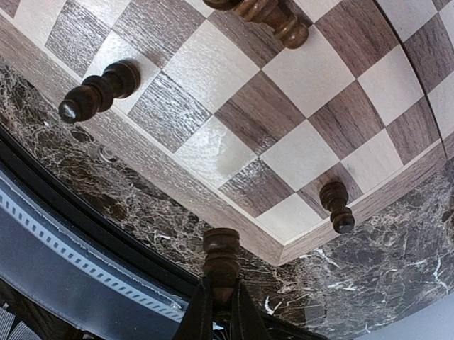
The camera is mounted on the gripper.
> For my lab report, what is the width of the board?
29 mm
